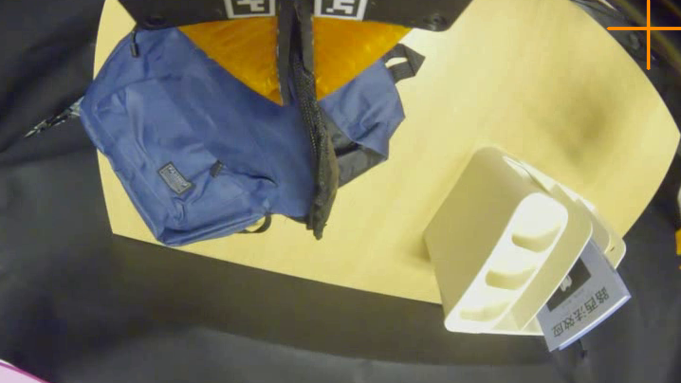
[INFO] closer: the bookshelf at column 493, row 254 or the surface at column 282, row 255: the bookshelf at column 493, row 254
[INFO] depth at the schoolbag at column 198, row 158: 13.1 inches
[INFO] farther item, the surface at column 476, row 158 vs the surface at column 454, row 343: the surface at column 454, row 343
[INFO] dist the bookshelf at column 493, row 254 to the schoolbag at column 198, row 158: 14.8 inches
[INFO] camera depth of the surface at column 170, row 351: 12.4 inches
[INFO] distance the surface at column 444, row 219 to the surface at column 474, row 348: 12.3 inches
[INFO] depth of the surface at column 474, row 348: 18.7 inches
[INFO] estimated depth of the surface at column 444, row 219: 17.6 inches
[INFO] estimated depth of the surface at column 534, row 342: 18.6 inches
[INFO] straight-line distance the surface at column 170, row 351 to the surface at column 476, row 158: 21.3 inches
